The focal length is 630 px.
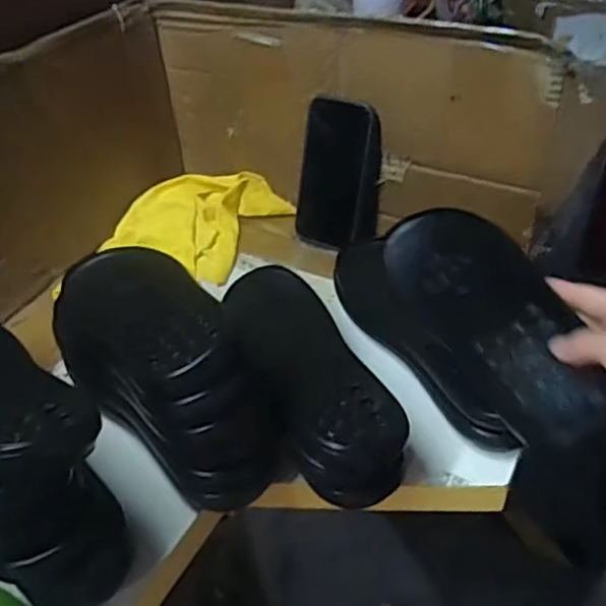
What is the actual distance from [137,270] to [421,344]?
0.26 meters

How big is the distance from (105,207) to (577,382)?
59.1 centimetres

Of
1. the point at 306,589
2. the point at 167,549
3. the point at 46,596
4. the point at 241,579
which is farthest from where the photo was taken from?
the point at 306,589

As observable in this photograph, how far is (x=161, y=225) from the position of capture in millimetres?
787

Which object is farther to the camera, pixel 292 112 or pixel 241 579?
pixel 241 579

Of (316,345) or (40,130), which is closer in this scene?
(316,345)

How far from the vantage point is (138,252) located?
594mm

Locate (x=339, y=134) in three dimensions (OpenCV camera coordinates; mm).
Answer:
(40, -187, 705)

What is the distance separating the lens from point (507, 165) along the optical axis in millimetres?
649

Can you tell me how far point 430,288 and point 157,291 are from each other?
0.772 feet

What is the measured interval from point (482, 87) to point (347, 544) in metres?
0.86

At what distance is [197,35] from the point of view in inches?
29.42

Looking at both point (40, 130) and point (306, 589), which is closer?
point (40, 130)

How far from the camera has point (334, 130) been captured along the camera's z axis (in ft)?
2.31

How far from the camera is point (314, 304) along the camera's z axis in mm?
619

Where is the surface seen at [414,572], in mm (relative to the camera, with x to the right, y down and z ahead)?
(209, 506, 1187)

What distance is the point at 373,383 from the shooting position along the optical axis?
19.76 inches

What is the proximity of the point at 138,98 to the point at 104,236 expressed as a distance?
176 mm

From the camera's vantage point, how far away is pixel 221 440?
1.530 feet

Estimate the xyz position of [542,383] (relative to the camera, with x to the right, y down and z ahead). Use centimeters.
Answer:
(16.6, 5.6, 43.8)

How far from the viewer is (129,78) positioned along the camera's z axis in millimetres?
757

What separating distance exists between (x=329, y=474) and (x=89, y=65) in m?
0.53

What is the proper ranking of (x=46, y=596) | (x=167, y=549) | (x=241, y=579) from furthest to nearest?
1. (x=241, y=579)
2. (x=167, y=549)
3. (x=46, y=596)
